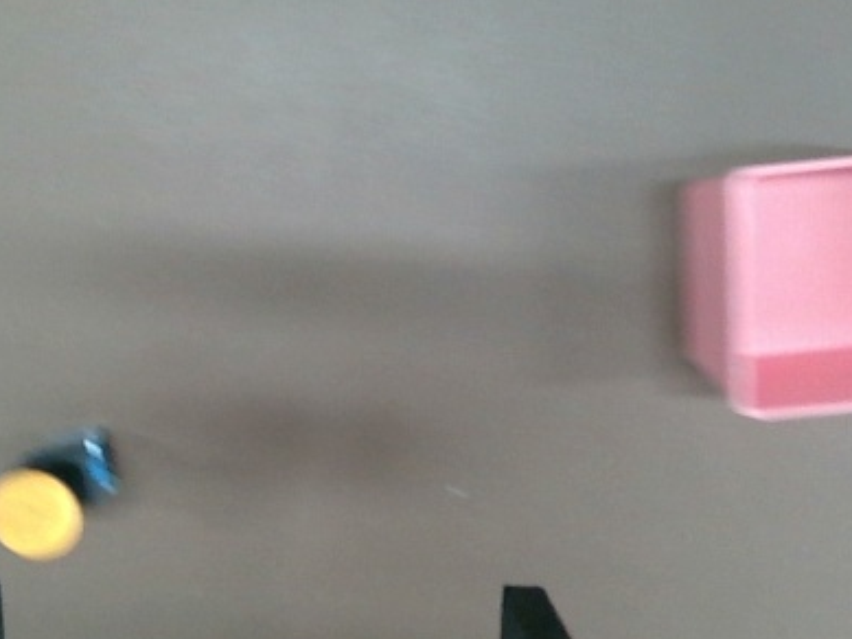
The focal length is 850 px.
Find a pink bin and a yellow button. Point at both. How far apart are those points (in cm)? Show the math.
Pink bin: at (848, 279), depth ≈ 42.3 cm
Yellow button: at (31, 508), depth ≈ 37.1 cm
Difference in the image plane ≈ 40.6 cm
Depth difference = 42.3 - 37.1 = 5.2 cm
Total distance = √(difference in the image plane² + depth difference²) = √(40.6² + 5.2²) = 40.9 cm
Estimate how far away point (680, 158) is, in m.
0.417
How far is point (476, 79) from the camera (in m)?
0.414
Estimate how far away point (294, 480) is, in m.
0.447
